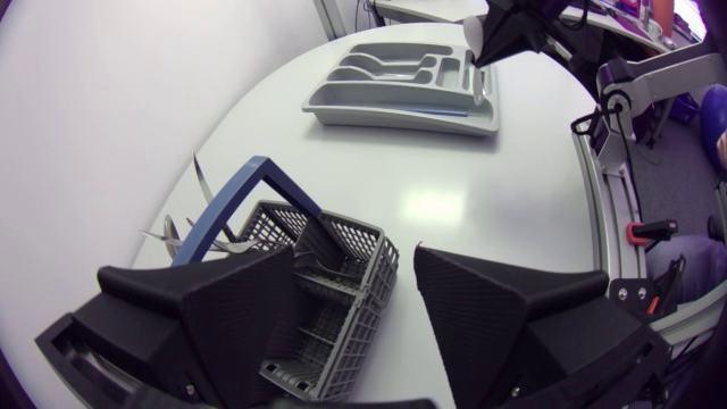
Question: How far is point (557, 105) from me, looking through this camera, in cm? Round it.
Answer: Depth: 38 cm.

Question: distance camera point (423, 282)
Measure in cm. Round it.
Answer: I'd estimate 10 cm.

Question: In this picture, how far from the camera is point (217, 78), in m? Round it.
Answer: It's roughly 0.68 m from the lens.

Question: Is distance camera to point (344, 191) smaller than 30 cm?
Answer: No

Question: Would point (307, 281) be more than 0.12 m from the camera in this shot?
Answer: Yes

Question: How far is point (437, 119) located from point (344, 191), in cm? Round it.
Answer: Somewhere around 18 cm.

